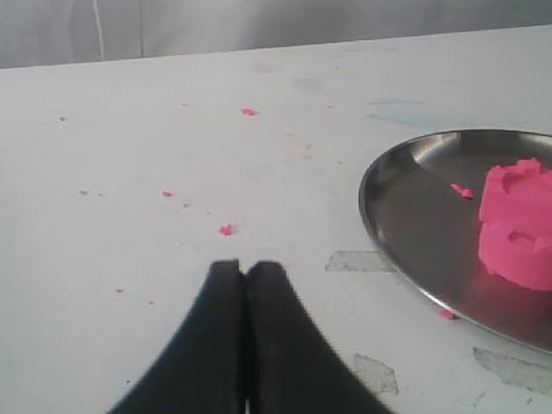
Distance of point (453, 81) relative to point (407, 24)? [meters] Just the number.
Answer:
0.205
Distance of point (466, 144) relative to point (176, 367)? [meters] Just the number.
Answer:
0.507
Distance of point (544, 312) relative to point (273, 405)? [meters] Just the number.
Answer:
0.360
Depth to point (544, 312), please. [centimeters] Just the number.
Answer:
40.0
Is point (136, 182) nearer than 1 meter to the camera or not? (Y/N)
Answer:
Y
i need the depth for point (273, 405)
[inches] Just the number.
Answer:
3.0
